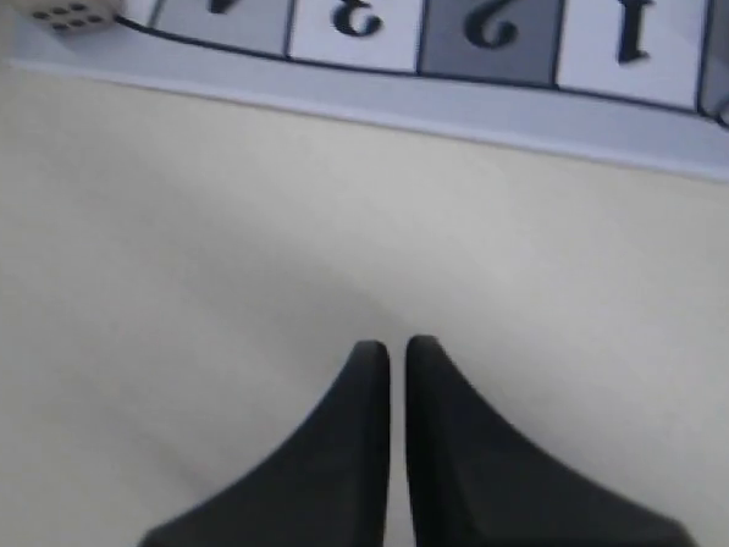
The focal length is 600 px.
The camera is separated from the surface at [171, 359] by 213 millimetres.
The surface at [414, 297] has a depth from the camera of 206 millimetres.
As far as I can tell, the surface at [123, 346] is 214 millimetres from the camera.
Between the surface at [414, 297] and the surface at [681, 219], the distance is 92 millimetres.
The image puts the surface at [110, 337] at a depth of 214 millimetres.
